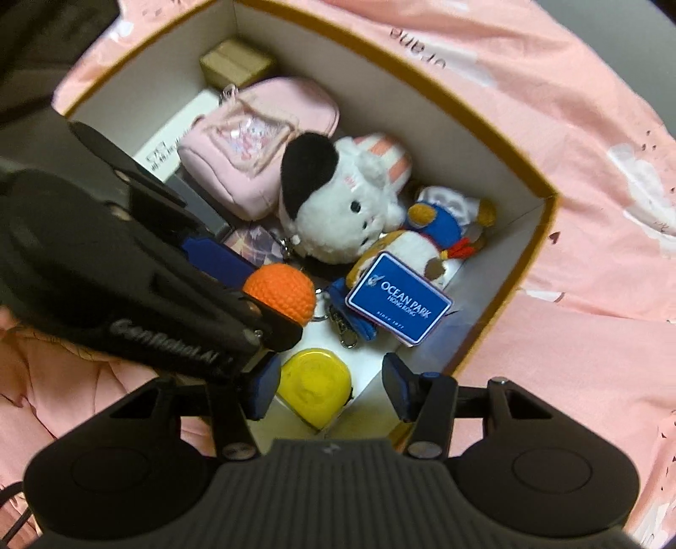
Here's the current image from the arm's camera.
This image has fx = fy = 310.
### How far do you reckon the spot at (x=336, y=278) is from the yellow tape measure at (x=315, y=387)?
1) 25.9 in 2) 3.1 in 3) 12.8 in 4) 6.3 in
2

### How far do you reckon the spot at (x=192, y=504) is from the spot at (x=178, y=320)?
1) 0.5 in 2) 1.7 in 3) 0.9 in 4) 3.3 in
2

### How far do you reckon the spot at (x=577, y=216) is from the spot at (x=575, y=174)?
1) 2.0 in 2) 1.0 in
1

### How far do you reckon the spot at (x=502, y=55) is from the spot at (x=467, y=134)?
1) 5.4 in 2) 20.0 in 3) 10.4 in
3

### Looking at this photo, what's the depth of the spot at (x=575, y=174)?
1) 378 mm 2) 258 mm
2

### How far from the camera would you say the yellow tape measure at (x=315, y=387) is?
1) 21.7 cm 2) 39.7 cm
1

